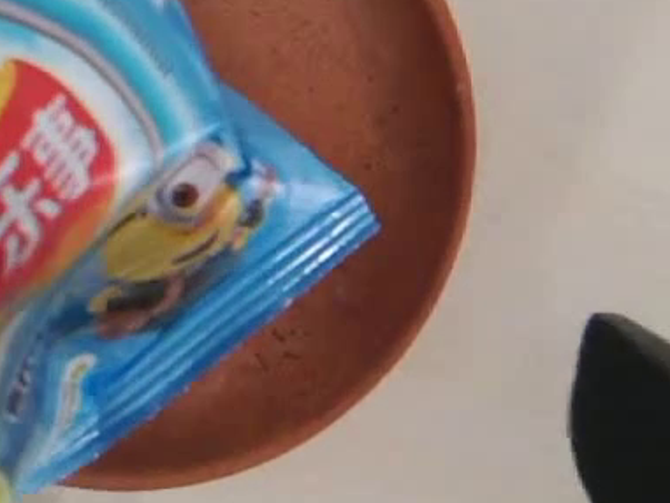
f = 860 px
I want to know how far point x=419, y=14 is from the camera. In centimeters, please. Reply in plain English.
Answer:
Looking through the camera, point x=419, y=14 is about 18.9 cm away.
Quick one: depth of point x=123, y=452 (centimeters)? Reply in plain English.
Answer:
Looking through the camera, point x=123, y=452 is about 20.2 cm away.
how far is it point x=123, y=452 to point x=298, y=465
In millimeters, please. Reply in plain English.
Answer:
Point x=298, y=465 lies at a distance from point x=123, y=452 of about 46 mm.
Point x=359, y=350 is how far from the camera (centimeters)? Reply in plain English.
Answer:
Point x=359, y=350 sits 20.7 cm from the camera.
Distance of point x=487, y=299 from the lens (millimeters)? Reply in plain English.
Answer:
In this image, the depth of point x=487, y=299 is roughly 224 mm.
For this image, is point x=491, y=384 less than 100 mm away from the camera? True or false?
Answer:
False
